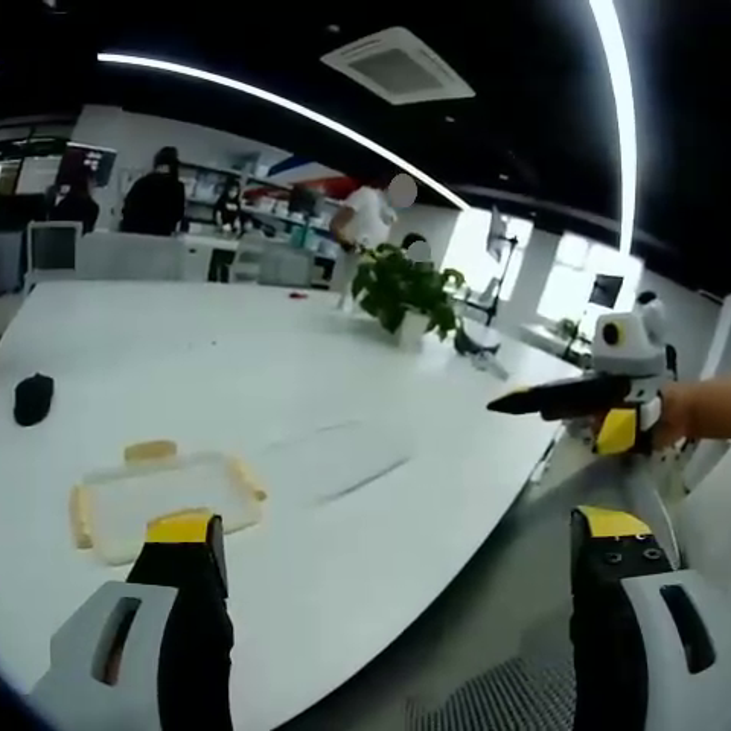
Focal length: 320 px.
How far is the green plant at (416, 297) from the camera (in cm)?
95.1
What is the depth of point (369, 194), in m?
1.79
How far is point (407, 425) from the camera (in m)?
0.53
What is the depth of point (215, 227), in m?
3.94
